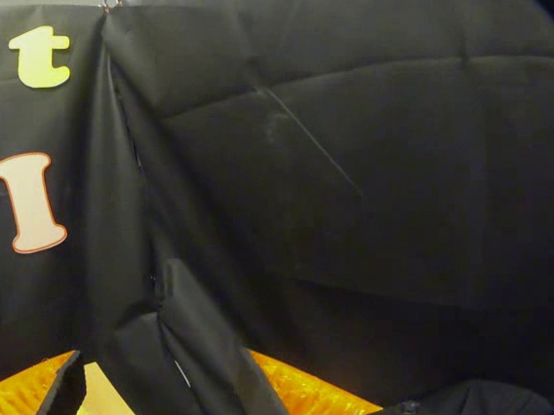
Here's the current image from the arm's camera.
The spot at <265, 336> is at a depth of 27 inches.
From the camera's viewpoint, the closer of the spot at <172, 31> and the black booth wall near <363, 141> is the black booth wall near <363, 141>.
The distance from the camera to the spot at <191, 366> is 32 inches.
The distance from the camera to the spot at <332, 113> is 16 inches.
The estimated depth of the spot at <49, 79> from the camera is 26 inches.
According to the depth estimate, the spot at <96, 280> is 30 inches from the camera.
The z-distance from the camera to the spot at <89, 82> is 30 inches.
